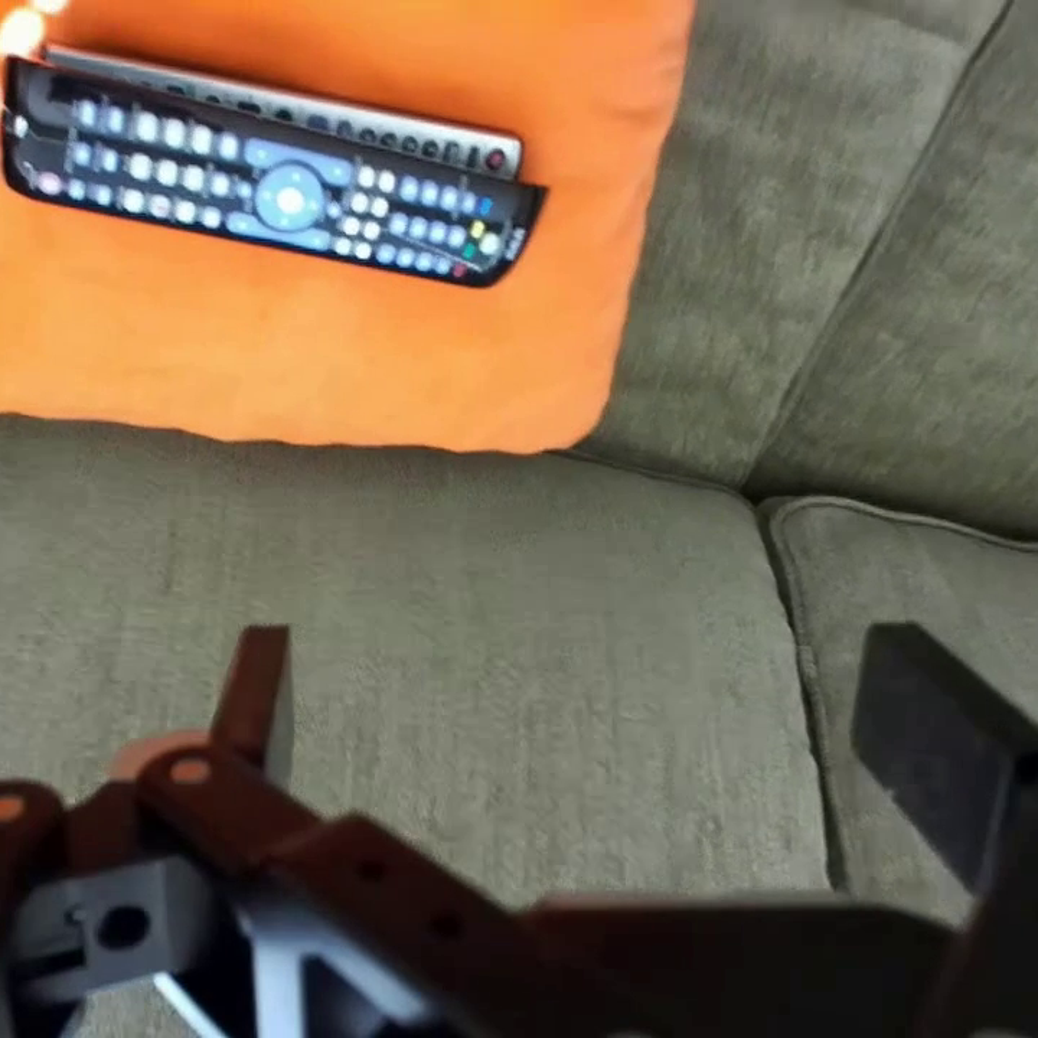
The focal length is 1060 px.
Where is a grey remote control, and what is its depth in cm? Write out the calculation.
Position in the image: (411, 140)
Opposite edges: (47, 63), (520, 159)
Apparent size = sqrt((520 - 47)**2 + (159 - 63)**2) = 483 px
Physical size ~ 18.6 cm
Distance from the camera = focal length * physical size / apparent size = 1060 * 18.6 / 483 = 40.8 cm
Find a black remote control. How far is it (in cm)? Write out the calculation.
Position in the image: (273, 179)
Opposite edges: (4, 123), (527, 242)
Apparent size = sqrt((527 - 4)**2 + (242 - 123)**2) = 536 px
Physical size ~ 20.3 cm
Distance from the camera = focal length * physical size / apparent size = 1060 * 20.3 / 536 = 40.1 cm
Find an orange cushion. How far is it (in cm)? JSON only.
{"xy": [260, 361], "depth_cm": 47.9}
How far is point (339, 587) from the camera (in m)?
0.581
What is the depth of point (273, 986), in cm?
9.7
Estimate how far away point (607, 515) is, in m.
0.672
